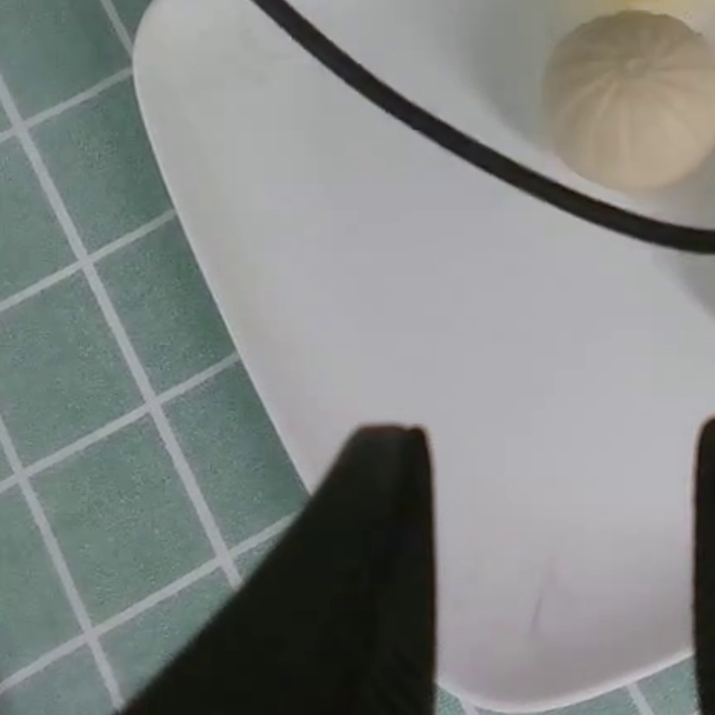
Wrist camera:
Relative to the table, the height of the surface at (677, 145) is 3.2 centimeters.
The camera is 42.4 centimeters above the table.
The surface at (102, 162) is 0.0 centimeters above the table.
